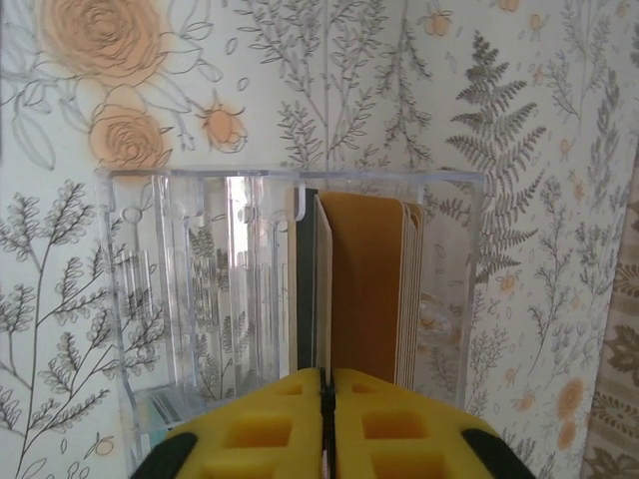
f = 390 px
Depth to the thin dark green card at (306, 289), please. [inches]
4.8 in.
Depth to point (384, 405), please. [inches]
2.8 in.
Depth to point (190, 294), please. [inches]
6.9 in.
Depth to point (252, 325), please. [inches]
7.6 in.
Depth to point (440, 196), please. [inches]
9.3 in.
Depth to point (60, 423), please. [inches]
6.4 in.
